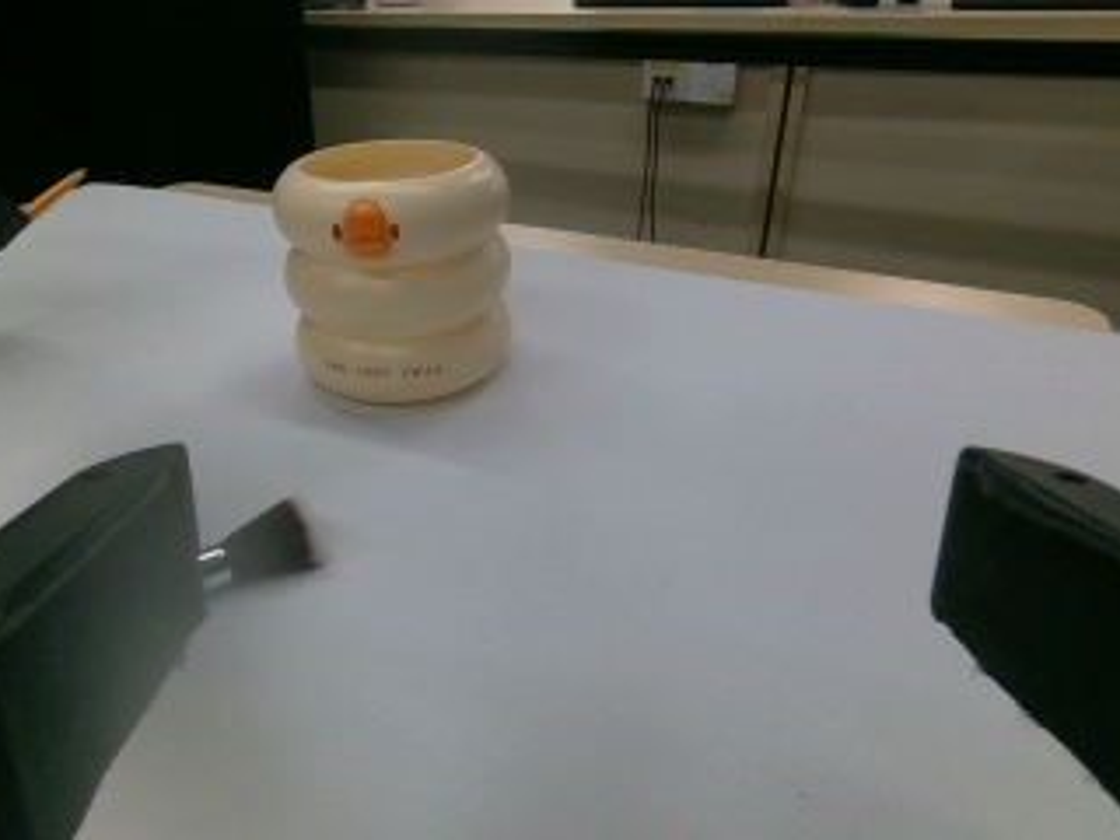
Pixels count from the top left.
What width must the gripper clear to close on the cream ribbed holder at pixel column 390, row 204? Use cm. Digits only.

9.6

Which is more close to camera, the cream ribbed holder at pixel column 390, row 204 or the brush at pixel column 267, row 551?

brush

